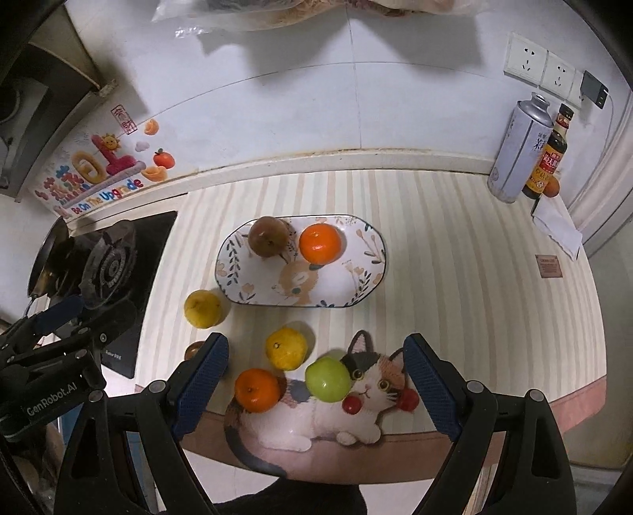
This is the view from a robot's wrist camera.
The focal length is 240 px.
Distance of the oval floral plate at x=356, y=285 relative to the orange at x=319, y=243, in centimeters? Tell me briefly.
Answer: 8.4 centimeters or so.
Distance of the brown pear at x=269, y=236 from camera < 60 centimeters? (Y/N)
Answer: Y
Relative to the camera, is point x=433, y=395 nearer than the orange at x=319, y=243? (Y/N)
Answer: Y
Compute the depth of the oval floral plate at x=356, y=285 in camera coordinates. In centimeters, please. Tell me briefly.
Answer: That's 36.3 centimeters.
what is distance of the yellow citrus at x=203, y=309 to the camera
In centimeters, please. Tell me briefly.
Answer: It's roughly 33.7 centimeters from the lens.
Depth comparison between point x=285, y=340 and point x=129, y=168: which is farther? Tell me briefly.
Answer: Point x=129, y=168 is more distant.
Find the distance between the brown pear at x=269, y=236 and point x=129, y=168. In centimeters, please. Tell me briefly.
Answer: ~48.5 centimeters
